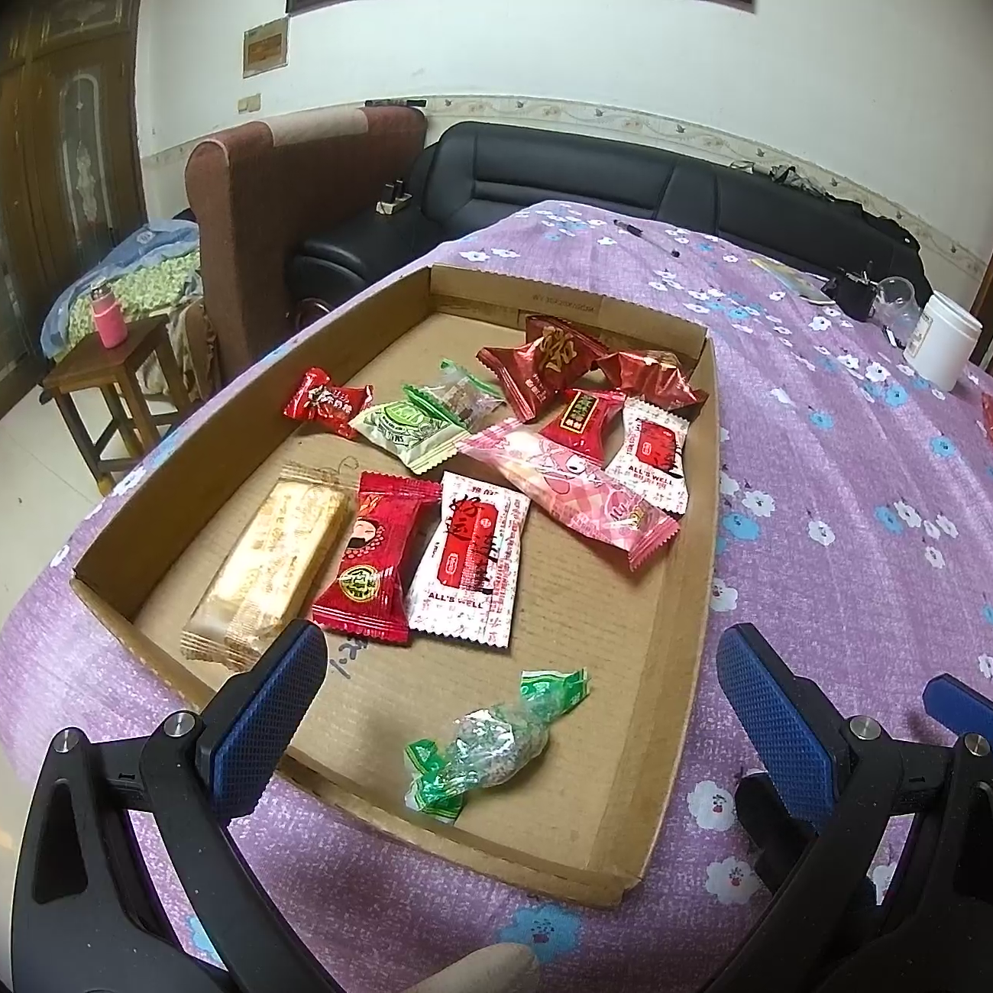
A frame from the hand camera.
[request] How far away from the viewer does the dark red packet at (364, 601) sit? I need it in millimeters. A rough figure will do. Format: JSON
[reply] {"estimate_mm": 149}
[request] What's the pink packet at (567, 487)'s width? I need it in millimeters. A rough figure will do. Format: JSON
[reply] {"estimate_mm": 27}
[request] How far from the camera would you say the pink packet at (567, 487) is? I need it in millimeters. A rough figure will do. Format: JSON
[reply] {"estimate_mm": 186}
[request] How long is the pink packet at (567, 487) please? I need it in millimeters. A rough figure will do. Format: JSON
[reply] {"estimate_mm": 91}
